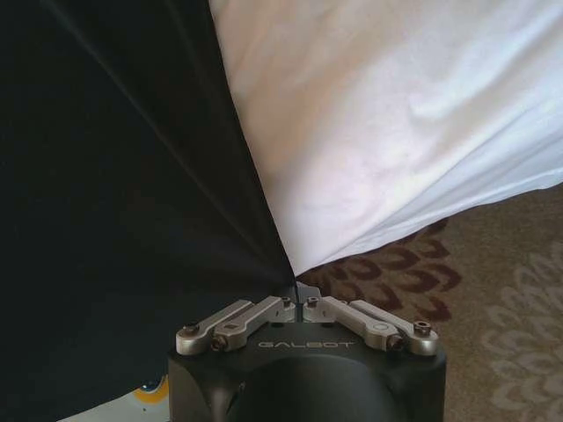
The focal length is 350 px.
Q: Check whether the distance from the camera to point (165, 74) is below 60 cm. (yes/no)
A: Yes
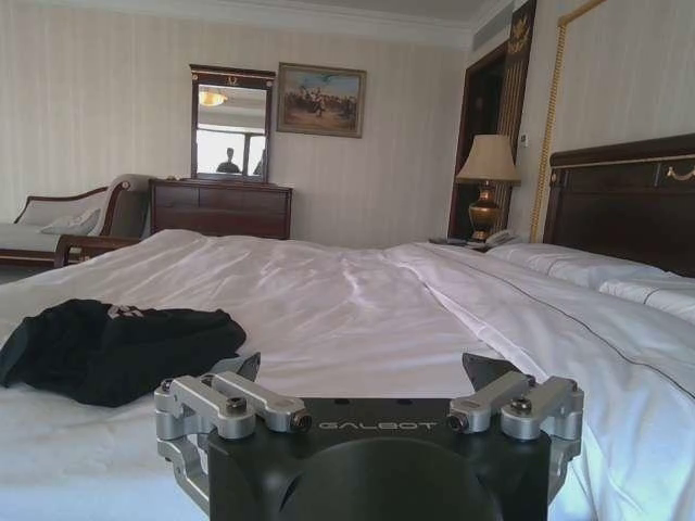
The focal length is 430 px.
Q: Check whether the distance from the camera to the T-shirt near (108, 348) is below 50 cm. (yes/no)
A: No
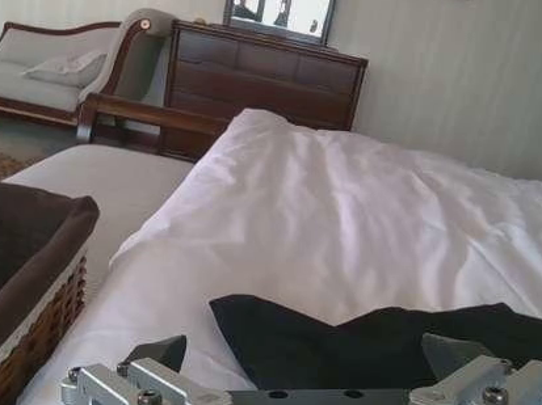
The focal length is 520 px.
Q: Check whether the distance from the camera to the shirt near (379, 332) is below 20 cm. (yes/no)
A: No
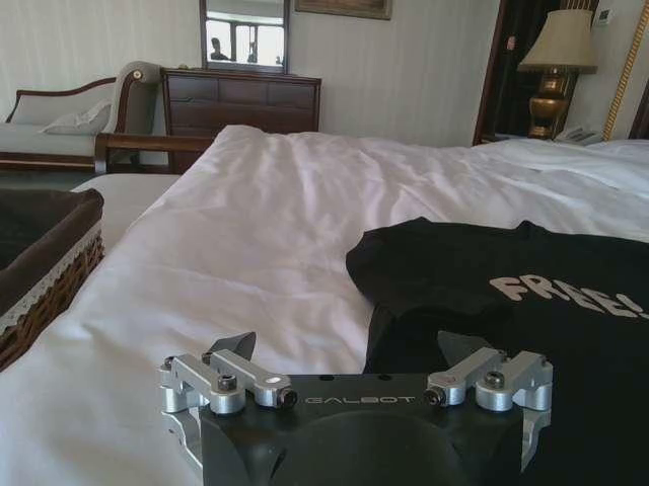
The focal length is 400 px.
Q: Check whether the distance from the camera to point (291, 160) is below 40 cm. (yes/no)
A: No
